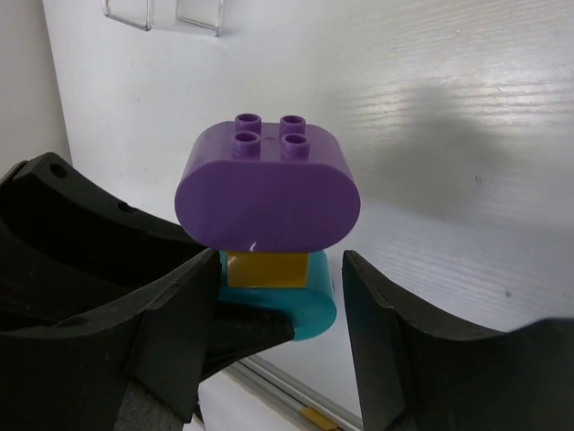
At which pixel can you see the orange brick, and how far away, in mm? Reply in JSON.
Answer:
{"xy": [266, 267], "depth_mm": 137}

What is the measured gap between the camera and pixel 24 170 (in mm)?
153

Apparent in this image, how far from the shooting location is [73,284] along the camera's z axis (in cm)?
12.9

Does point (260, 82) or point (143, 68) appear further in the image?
point (143, 68)

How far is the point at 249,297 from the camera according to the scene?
0.148m

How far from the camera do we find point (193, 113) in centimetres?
34.8

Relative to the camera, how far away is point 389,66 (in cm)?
20.1

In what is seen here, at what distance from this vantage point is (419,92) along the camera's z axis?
0.633 ft

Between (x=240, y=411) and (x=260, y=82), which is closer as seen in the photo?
(x=260, y=82)

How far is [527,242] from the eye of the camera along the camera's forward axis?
0.171m

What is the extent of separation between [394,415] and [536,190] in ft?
0.464

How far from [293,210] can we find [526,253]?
130 mm

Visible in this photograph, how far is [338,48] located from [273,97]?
0.065 meters

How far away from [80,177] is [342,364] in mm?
223

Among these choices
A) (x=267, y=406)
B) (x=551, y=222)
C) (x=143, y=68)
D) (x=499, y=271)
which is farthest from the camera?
(x=143, y=68)

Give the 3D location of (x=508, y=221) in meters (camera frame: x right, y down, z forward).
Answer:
(0.111, 0.003, 0.175)

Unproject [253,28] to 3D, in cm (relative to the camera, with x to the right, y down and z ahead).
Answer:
(-2.5, -14.1, 26.9)

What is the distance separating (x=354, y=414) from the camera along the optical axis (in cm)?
28.3
